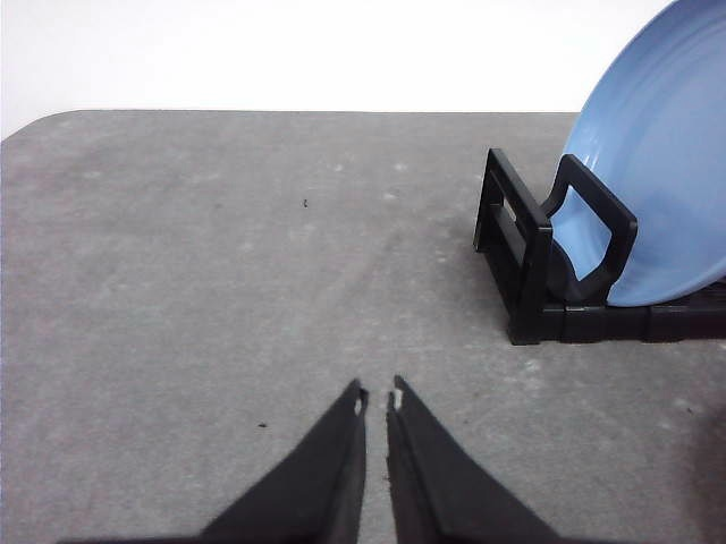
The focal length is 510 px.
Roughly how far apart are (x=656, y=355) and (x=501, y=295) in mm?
97

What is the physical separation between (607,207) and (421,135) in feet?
1.173

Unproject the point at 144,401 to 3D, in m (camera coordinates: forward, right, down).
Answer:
(0.269, -0.121, 0.068)

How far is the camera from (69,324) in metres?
0.319

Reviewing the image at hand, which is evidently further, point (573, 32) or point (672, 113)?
point (573, 32)

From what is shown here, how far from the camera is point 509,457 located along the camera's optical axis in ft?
0.799

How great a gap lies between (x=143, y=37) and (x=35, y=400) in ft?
1.736

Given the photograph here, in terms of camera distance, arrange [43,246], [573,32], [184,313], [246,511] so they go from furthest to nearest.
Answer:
[573,32]
[43,246]
[184,313]
[246,511]

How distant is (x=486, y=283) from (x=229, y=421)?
19.6cm

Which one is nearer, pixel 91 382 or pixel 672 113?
pixel 91 382

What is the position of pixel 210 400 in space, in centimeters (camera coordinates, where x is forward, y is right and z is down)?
(26.9, -8.7, 6.7)

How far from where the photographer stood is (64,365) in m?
0.290

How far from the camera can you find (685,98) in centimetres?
33.6

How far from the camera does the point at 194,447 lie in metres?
0.245

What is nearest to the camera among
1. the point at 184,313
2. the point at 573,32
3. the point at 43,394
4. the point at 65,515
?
the point at 65,515

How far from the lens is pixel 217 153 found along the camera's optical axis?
1.851 feet

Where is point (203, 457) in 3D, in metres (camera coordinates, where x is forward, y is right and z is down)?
(0.241, -0.081, 0.087)

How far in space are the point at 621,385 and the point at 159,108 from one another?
65.0cm

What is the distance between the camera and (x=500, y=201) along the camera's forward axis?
0.374 meters

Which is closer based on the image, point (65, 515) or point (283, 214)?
point (65, 515)

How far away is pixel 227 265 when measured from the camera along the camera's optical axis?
37.8 cm

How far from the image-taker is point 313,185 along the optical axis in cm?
50.1

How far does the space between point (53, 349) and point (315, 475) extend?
11.08 inches
